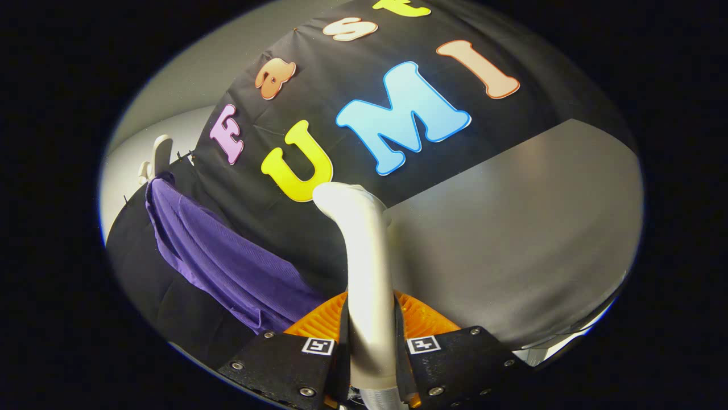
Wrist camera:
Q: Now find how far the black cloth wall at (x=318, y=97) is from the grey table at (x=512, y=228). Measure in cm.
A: 70.4 cm
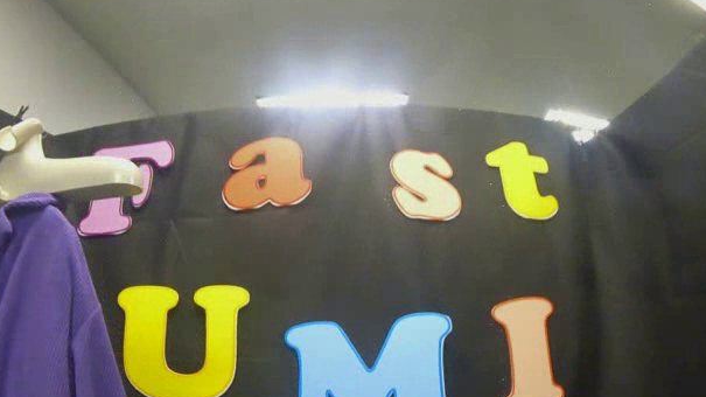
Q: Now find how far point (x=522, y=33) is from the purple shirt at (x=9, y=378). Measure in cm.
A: 306.2 cm
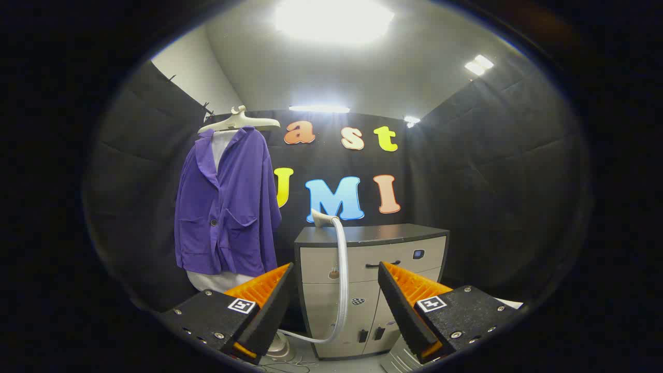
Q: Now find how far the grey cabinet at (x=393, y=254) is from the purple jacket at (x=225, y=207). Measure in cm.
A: 52.4 cm
